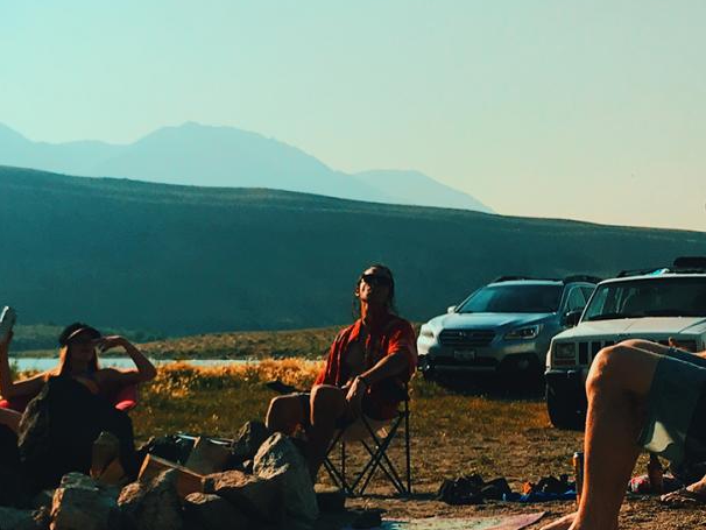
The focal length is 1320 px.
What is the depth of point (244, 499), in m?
6.289
